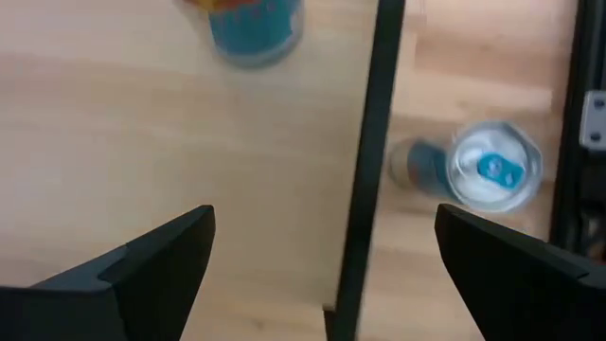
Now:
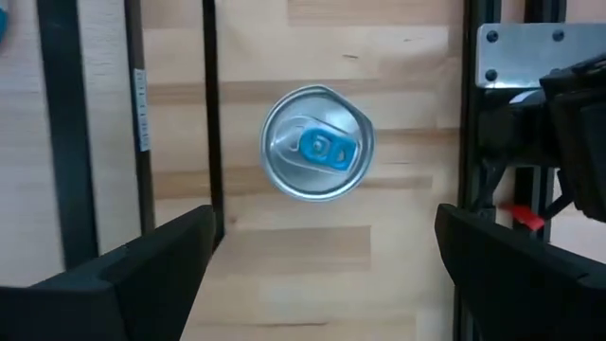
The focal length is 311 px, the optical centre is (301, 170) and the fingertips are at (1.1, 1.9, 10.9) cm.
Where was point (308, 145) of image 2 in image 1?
[484, 165]
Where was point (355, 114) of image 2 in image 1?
[526, 146]
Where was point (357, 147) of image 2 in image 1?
[523, 171]
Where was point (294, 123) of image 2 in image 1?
[477, 146]
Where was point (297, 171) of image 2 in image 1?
[471, 184]
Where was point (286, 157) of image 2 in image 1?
[464, 171]
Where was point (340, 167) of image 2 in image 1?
[508, 184]
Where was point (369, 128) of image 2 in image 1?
[535, 158]
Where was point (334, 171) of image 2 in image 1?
[502, 188]
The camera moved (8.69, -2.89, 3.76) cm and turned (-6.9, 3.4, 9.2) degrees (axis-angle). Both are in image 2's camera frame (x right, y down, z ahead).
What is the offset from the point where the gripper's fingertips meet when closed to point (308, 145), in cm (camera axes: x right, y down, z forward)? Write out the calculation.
In image 1: (484, 165)
Lens distortion: small
Corrected for the turn = (484, 165) rotated by (6.9, -3.4, -9.2) degrees = (456, 101)
Disparity in x = 456 - 308 = 148 px
Pixels from centre = 456 - 301 = 155 px
Depth = (focal length · move right - pixels from centre · move ahead) / disparity = (311 · 8.69 - 155 · 3.76) / 148 = (2702.59 - 582.8) / 148 = 2119.79 / 148 = 14.3 cm
Right of the camera = (x - centre x) · depth / focal length = (308 - 301) · 14.3 / 311 = 0.3 cm
Down from the camera = (y - centre y) · depth / focal length = (145 - 170) · 14.3 / 311 = -1.1 cm
Offset = (right, down, depth) - fingertips = (0.3, -1.1, 14.3) - (1.1, 1.9, 10.9) = (-0.8, -3.0, 3.4) cm
Is that point where the fingertips would close? no
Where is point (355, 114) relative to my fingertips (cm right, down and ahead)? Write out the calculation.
In image 1: (526, 146)
Lens distortion: small
Corrected for the turn = (526, 146) rotated by (6.9, -3.4, -9.2) degrees = (494, 76)
Disparity in x = 494 - 355 = 139 px
Pixels from centre = 494 - 301 = 193 px
Depth = (focal length · move right - pixels from centre · move ahead) / disparity = (311 · 8.69 - 193 · 3.76) / 139 = (2702.59 - 725.68) / 139 = 1976.91 / 139 = 14.2 cm
Right of the camera = (x - centre x) · depth / focal length = (355 - 301) · 14.2 / 311 = 2.5 cm
Down from the camera = (y - centre y) · depth / focal length = (114 - 170) · 14.2 / 311 = -2.6 cm
Offset = (right, down, depth) - fingertips = (2.5, -2.6, 14.2) - (1.1, 1.9, 10.9) = (1.4, -4.5, 3.3) cm
Is that point where the fingertips would close? no
